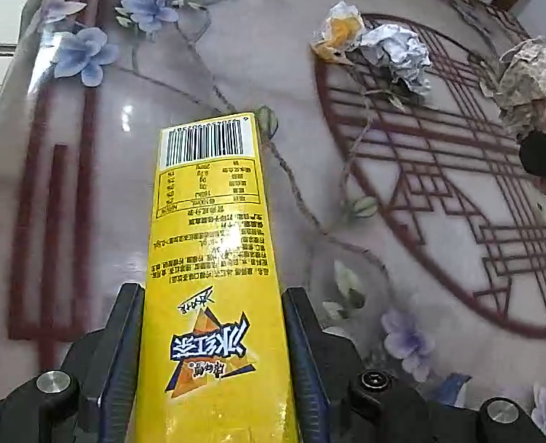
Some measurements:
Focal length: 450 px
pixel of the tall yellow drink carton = [211, 253]
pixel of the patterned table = [437, 209]
